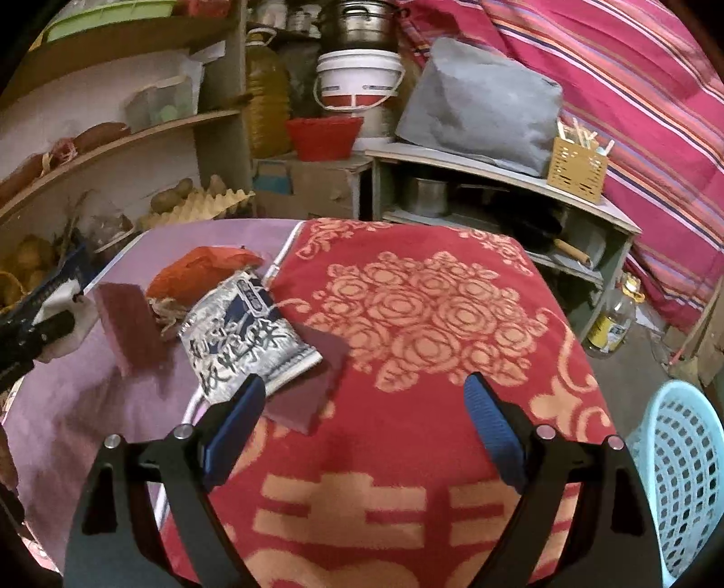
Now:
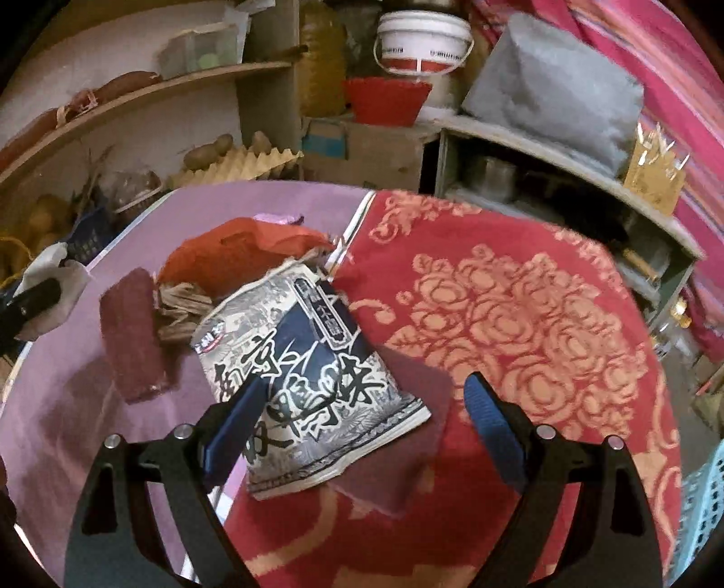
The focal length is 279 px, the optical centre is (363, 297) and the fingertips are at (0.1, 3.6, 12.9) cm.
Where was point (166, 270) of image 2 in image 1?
[150, 290]
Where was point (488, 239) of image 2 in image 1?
[396, 246]
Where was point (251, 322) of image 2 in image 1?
[211, 311]
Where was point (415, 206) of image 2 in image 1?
[334, 228]
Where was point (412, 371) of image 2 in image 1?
[315, 336]
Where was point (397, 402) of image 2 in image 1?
[295, 347]
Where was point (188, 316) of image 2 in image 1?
[176, 321]
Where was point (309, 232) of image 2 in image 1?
[245, 252]
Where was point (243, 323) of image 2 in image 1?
[206, 312]
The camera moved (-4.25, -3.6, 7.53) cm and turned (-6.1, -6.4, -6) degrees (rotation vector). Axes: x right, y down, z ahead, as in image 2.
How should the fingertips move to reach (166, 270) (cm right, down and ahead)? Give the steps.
Same point in image 1: (150, 290)
Lens distortion: too large to triangulate
Estimated depth ≈ 15.0 cm
Right of the camera ≈ -13.0 cm
Down from the camera ≈ -1.7 cm
From the fingertips = (right, down, depth) - fingertips = (-13.0, -1.7, 15.0) - (0.1, 3.6, 12.9) = (-13.1, -5.3, 2.1) cm
Would the fingertips close on that exact spot? no
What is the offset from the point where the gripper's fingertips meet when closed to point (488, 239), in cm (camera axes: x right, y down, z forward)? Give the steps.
Same point in image 1: (396, 246)
Lens distortion: too large to triangulate
Estimated depth ≈ 27.0 cm
Right of the camera ≈ 13.3 cm
Down from the camera ≈ -6.1 cm
From the fingertips = (right, down, depth) - fingertips = (13.3, -6.1, 27.0) - (0.1, 3.6, 12.9) = (13.2, -9.7, 14.1) cm
Would the fingertips close on that exact spot? no
